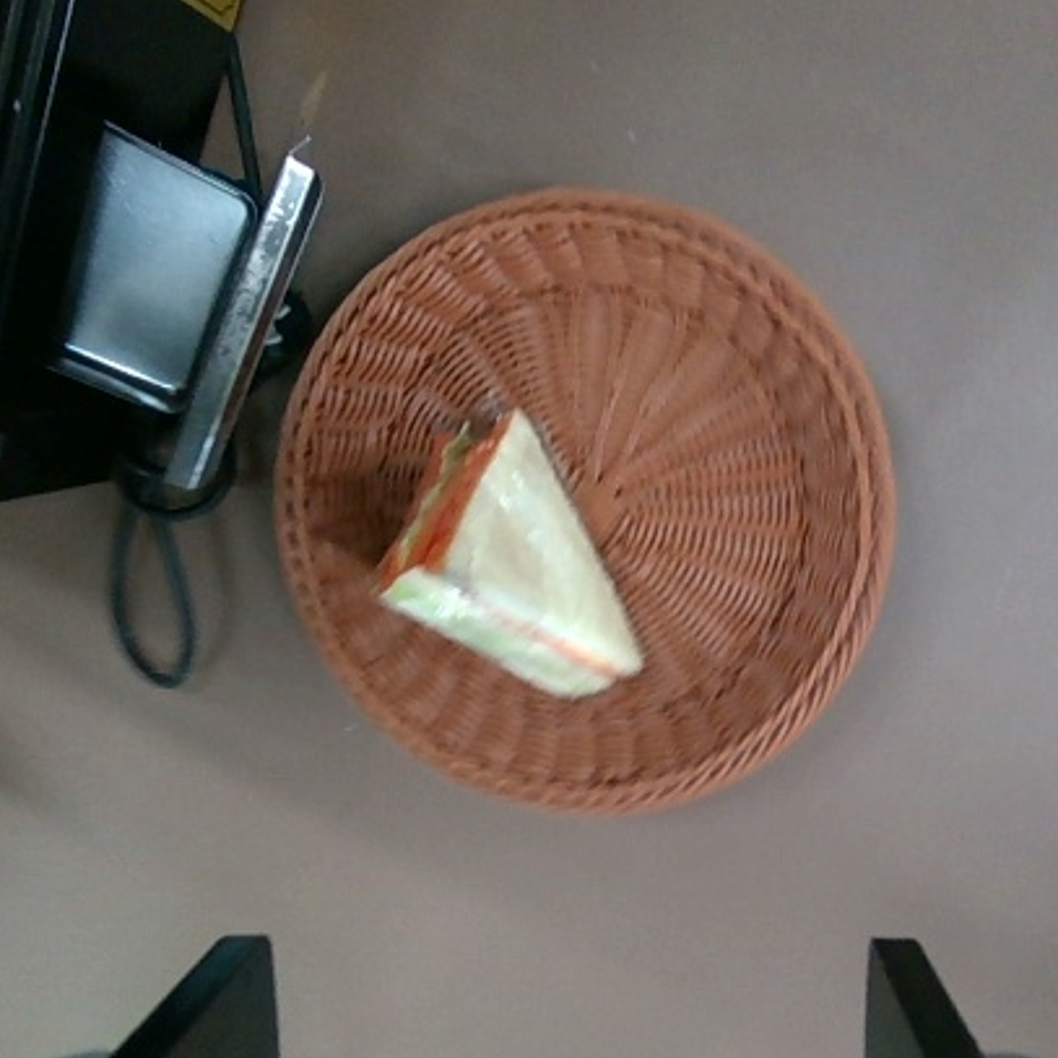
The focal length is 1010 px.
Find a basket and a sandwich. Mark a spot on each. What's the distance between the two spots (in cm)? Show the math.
Basket: at (778, 513), depth ≈ 50.3 cm
Sandwich: at (505, 565), depth ≈ 42.9 cm
Gap across the image ≈ 12.9 cm
Depth gap = 50.3 - 42.9 = 7.4 cm
Straight-line distance = √(gap across the image² + depth gap²) = √(12.9² + 7.4²) = 14.9 cm
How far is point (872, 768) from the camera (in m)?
0.550
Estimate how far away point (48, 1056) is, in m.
0.641
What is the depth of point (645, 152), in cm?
47.8
